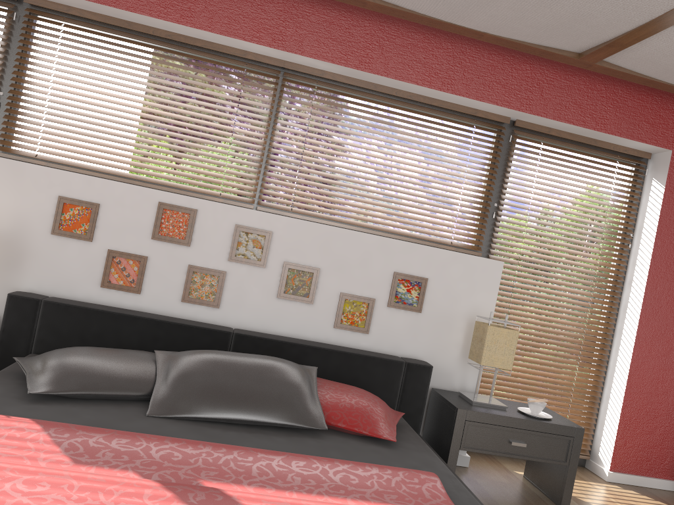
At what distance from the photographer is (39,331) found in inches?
110

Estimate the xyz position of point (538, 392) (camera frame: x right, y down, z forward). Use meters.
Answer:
(1.30, 0.90, 3.75)

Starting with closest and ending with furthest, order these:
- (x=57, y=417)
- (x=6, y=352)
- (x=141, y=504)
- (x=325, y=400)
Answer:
(x=141, y=504), (x=57, y=417), (x=325, y=400), (x=6, y=352)

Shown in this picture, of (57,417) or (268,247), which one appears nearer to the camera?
(57,417)

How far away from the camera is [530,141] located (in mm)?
3662

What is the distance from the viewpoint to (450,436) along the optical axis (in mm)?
2902

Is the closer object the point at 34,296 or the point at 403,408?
the point at 34,296

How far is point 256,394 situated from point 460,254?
1523 mm

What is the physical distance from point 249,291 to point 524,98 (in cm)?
198

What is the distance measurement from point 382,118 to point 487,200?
0.83m

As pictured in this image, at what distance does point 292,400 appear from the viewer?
2.39 m

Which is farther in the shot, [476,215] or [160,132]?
[476,215]

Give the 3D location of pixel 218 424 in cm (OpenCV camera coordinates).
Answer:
(-46, 67, 228)

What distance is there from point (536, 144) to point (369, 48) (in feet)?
4.15

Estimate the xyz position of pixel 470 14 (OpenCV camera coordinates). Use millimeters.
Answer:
(660, -1177, 2888)

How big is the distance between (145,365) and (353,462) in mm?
998

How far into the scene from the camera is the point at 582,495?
3.26 m

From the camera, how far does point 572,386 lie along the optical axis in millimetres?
3756

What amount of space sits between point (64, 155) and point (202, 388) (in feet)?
5.63

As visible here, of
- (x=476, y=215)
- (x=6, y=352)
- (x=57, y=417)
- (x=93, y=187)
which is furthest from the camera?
(x=476, y=215)

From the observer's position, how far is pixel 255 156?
11.3 feet

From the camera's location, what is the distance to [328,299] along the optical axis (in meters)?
3.21

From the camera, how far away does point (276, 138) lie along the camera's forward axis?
11.2 feet
